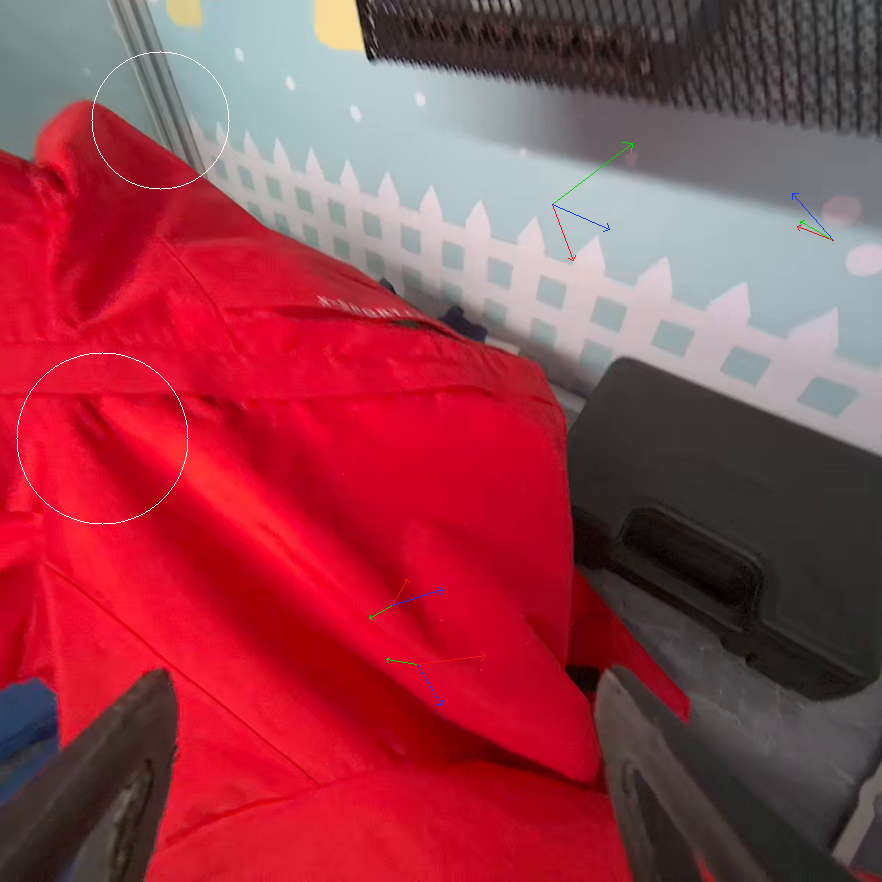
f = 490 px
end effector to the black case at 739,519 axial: 24.5 cm
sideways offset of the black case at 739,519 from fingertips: right: 26.4 cm
